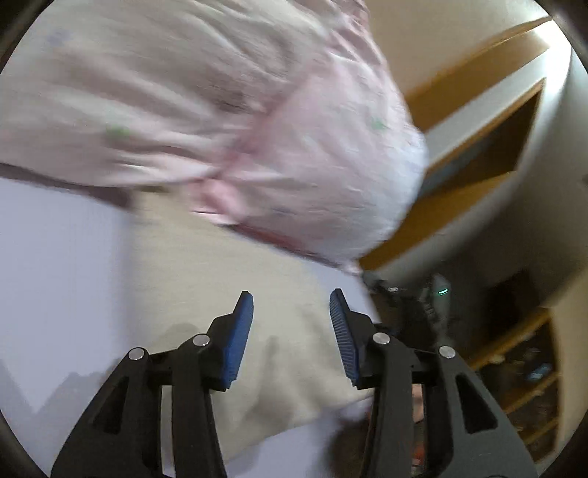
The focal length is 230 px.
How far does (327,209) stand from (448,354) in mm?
284

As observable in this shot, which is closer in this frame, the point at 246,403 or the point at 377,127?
the point at 246,403

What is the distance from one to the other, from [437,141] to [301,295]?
0.700 metres

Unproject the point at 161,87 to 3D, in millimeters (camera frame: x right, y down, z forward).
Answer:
(-106, -122, 125)

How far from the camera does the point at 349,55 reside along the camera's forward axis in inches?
8.91

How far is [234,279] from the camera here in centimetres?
26.6

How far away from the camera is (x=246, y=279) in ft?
0.933

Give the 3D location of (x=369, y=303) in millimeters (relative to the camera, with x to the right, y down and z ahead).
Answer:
(217, 180, 613)

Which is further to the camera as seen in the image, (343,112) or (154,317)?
(343,112)

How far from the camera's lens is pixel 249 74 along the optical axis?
0.169 metres

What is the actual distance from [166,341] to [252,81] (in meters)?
0.251

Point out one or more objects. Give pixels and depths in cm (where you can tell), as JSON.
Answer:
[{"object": "pink printed garment", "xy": [228, 121], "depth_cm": 20.3}, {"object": "counter", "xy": [55, 276]}]

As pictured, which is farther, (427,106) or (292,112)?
(427,106)

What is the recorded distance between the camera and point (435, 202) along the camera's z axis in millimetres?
1594

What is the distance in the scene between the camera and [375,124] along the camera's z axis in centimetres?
27.9

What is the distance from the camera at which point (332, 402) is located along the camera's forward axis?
25.9 centimetres

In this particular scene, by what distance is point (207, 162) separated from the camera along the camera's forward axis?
22.8 cm

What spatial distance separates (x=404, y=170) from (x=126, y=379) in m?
0.444
